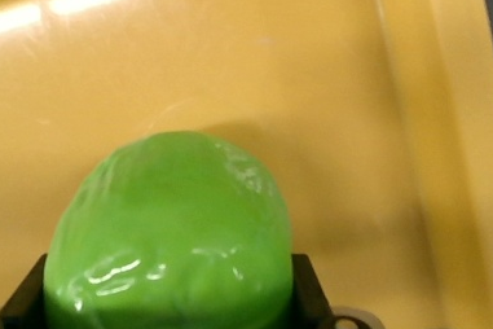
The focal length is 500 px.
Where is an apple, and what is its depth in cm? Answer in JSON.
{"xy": [168, 266], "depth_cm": 12.4}
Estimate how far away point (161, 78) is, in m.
0.19
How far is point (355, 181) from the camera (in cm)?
18.5
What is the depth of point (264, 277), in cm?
12.7
